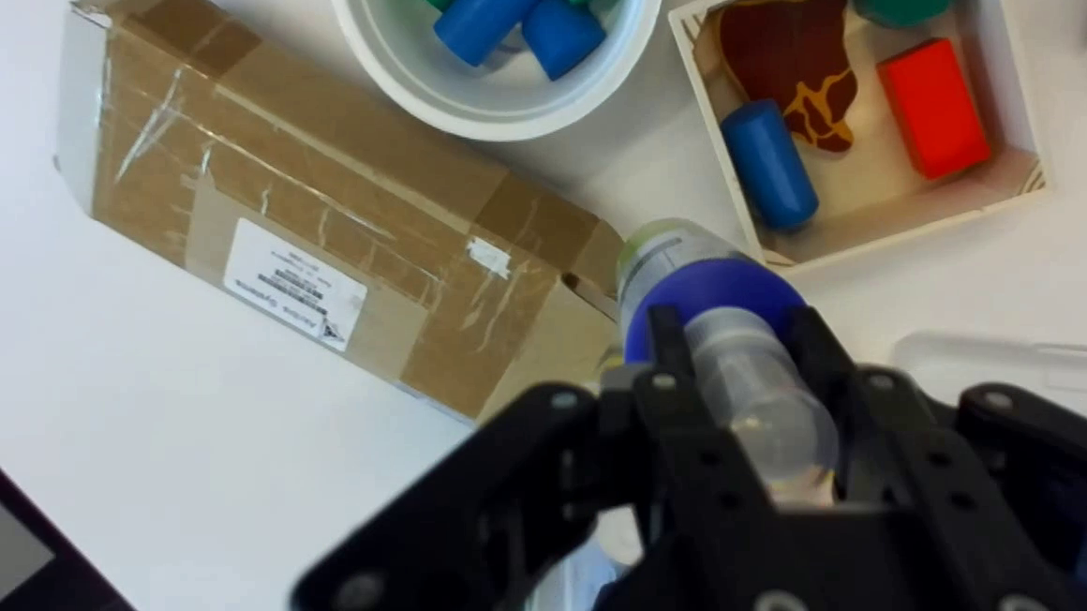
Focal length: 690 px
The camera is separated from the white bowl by 0.34 m.
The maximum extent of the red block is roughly 0.06 m.
